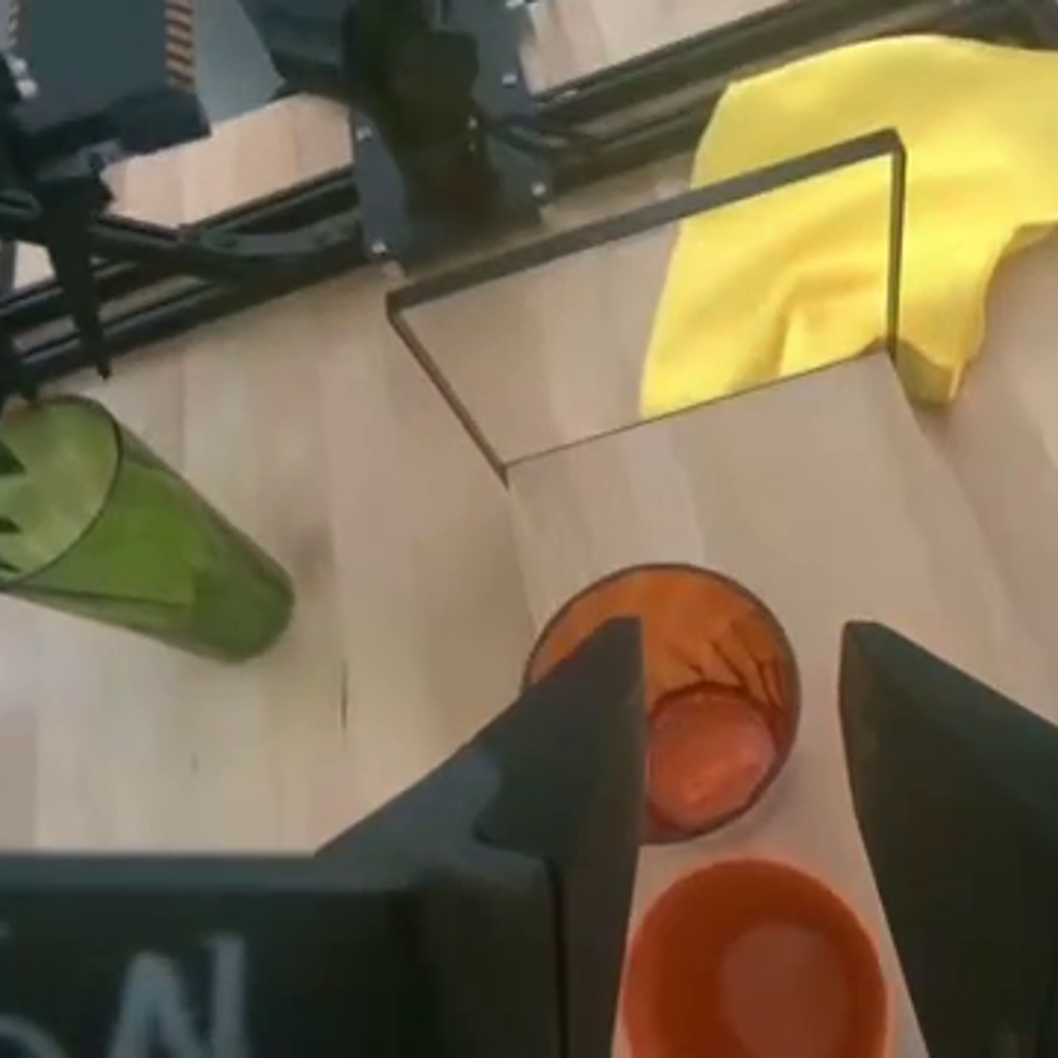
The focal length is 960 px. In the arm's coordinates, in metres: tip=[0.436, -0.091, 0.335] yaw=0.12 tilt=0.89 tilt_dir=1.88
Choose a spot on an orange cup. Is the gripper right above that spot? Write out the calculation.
Orange cup: pixel (718, 656)
Where the gripper would land: (828, 925)
Offset right in the image ≈ -0.036 m
Offset up in the image ≈ 0.104 m
Image right, in the arm's axes = (cos(yaw), sin(yaw)) = (cos(0.12), sin(0.12)) = (0.993, 0.120)
Image up, in the arm's axes = (-sin(yaw), cos(yaw)) = (-0.120, 0.993)
Move = offset right · image right + offset up · image up = -0.036 · (0.993, 0.120) + 0.104 · (-0.120, 0.993) = (-0.048, 0.099) m
Target = tip + move = (0.436, -0.091) + (-0.048, 0.099) = (0.388, 0.008) m
Length of the move = √((-0.048)² + 0.099²) = 0.110 m
Lined up (within 0.02 m)? 0.110 ≥ 0.02, so no
